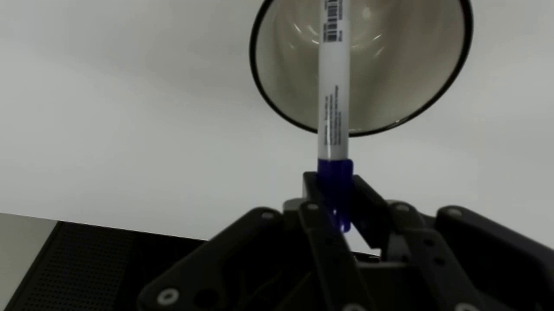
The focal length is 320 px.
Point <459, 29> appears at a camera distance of 15.3 centimeters.
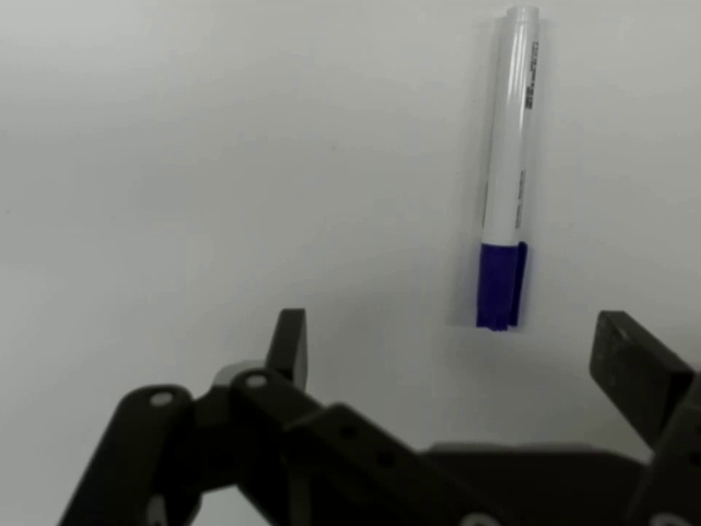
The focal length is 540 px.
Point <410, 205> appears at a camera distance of 24.2 centimeters.
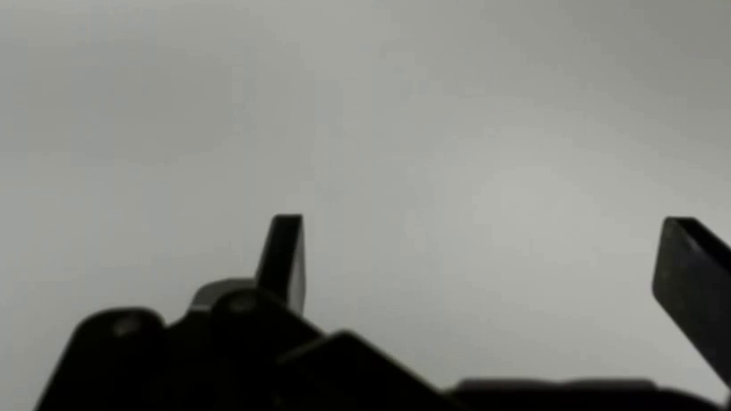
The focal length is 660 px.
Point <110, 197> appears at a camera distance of 43.0 centimeters.
